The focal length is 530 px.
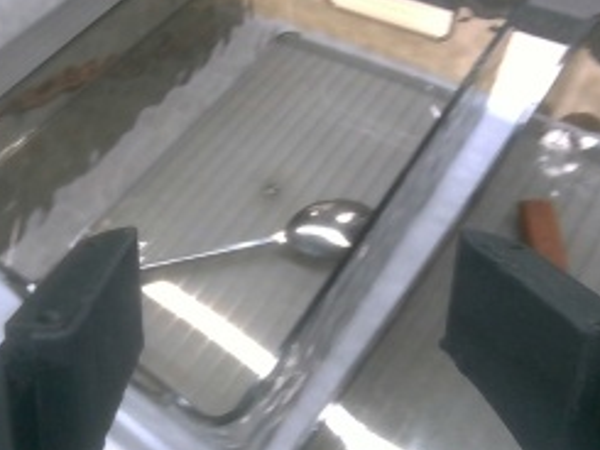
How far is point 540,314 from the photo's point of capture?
79 mm

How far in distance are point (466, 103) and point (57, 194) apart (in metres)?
0.204

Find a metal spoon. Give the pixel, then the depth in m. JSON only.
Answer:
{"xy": [304, 233], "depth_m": 0.284}

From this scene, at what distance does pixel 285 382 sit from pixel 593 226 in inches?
7.55

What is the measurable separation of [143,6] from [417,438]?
0.265 m

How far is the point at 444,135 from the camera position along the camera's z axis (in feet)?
0.800

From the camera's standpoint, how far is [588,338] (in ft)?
0.234

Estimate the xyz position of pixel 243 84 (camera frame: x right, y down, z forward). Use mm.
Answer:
(-38, -94, 354)

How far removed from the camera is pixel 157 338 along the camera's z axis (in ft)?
0.830

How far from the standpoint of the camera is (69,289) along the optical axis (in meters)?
0.074

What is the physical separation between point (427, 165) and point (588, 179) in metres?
0.121

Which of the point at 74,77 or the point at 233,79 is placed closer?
the point at 74,77

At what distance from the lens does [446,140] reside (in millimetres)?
256

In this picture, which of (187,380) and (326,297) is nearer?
(326,297)

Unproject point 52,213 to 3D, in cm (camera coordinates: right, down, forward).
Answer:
(-12.6, -0.6, 26.0)

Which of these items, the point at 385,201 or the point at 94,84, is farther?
the point at 94,84

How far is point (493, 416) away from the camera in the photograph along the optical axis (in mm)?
231

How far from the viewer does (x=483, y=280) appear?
9.2 centimetres
